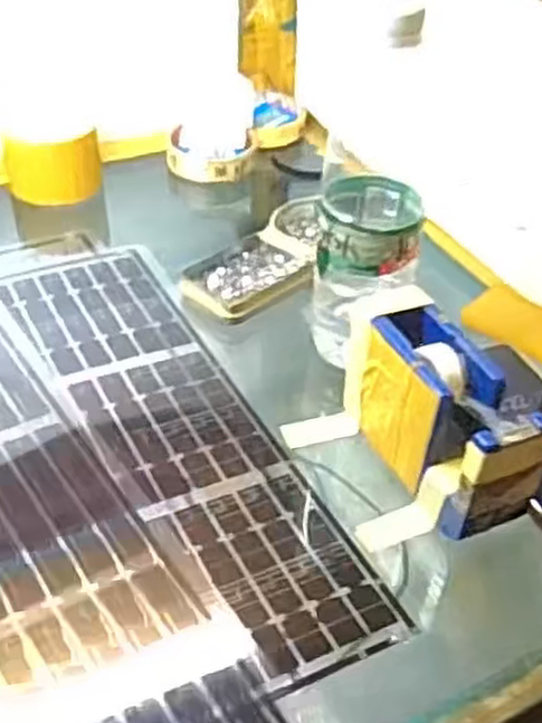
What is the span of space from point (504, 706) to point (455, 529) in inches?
3.93

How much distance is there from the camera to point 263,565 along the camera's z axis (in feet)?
1.45

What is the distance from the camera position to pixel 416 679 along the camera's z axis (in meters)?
0.56

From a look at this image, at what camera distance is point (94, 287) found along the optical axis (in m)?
0.64

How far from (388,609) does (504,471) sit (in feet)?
0.31

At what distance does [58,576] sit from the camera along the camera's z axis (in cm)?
42.7

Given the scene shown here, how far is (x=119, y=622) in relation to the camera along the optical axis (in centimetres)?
40.8

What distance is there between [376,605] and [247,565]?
72mm

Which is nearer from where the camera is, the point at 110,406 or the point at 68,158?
the point at 110,406

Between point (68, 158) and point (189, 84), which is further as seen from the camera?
point (189, 84)

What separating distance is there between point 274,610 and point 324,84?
583mm

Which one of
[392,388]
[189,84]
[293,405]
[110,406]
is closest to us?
[392,388]

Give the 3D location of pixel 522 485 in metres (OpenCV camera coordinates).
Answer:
(0.136, 0.067, 0.444)

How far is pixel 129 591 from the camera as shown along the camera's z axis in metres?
0.42

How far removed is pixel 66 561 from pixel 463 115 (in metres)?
0.46

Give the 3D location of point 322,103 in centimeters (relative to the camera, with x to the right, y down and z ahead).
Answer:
(5.1, -25.1, 85.8)

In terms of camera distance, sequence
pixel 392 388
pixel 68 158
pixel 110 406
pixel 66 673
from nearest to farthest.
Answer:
pixel 66 673
pixel 392 388
pixel 110 406
pixel 68 158

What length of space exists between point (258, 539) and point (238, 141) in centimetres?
45.7

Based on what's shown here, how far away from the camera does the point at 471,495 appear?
0.43 meters

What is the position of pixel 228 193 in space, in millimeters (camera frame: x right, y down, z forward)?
(-39, -155, 812)

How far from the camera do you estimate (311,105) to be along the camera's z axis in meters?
0.87

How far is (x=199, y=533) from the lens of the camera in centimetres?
45.5

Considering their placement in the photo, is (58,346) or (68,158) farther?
(68,158)
